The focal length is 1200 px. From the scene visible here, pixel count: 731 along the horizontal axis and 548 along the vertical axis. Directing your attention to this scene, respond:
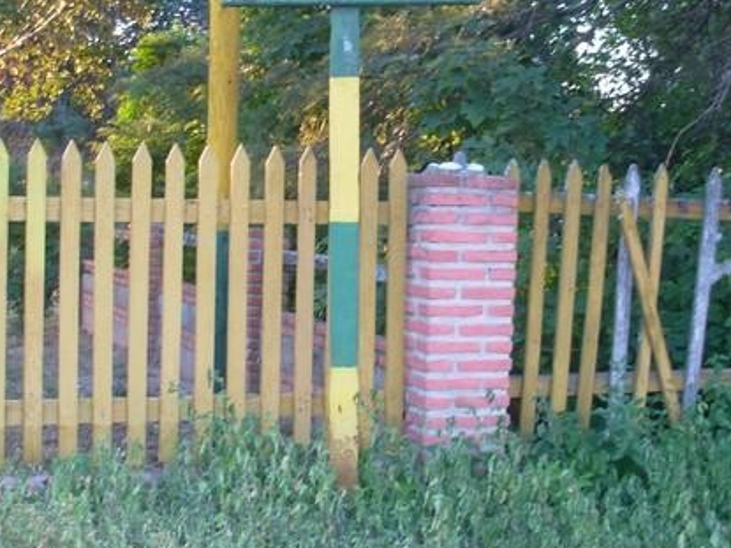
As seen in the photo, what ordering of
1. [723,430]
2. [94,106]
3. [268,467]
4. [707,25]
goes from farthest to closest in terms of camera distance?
1. [94,106]
2. [707,25]
3. [723,430]
4. [268,467]

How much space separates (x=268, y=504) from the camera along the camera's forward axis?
4455 mm

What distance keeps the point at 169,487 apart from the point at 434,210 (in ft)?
5.33

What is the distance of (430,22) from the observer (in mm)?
7592

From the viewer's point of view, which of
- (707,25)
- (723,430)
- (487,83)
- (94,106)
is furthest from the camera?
(94,106)

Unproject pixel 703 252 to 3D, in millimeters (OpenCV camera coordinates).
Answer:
(1685, -106, 5994)

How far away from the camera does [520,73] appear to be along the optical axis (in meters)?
7.06

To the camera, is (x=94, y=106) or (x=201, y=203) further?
(x=94, y=106)

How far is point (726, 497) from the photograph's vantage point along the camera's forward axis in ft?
16.6

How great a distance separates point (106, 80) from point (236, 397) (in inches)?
545

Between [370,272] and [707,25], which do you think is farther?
[707,25]

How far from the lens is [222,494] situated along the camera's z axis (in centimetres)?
454

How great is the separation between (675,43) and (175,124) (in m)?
3.82

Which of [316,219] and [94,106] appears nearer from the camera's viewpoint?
[316,219]

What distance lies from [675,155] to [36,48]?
8042 millimetres

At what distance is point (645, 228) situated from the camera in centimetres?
667

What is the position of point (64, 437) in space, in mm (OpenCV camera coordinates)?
(-1264, 687, 5060)

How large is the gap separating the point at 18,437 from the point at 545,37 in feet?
14.4

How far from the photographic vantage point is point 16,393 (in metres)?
7.96

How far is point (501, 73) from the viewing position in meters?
7.14

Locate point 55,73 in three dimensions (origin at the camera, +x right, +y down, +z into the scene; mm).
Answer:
(-3801, -2463, 14656)

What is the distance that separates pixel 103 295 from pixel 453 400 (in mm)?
1581

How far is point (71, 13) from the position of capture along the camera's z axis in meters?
13.0
